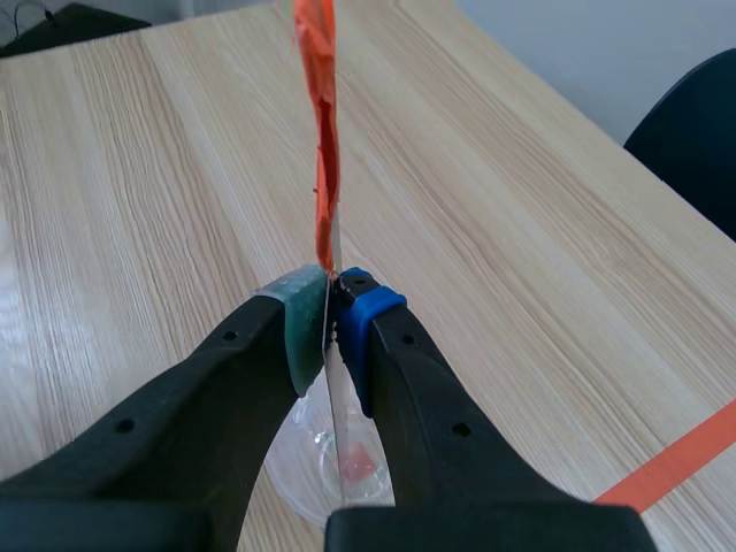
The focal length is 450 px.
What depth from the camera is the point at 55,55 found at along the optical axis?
0.509m

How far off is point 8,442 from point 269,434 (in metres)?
0.297

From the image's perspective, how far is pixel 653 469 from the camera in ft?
0.976

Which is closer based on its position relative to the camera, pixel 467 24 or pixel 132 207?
pixel 132 207

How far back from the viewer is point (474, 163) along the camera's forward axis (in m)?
0.450

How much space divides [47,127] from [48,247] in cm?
15.9

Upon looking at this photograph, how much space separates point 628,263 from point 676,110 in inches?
9.91

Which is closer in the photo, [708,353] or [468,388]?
[468,388]

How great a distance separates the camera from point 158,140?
444 mm

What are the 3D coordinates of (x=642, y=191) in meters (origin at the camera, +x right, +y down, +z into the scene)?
(0.265, -0.082, 0.442)

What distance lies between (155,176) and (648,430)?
0.458 m

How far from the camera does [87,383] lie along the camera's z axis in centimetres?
31.2

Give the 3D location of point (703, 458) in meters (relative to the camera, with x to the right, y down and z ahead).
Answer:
(0.224, 0.126, 0.303)

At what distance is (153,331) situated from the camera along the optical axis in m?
0.335

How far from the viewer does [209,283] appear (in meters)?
0.360

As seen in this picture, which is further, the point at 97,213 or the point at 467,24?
the point at 467,24

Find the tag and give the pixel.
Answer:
(320, 125)

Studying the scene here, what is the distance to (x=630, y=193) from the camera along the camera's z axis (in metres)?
0.439
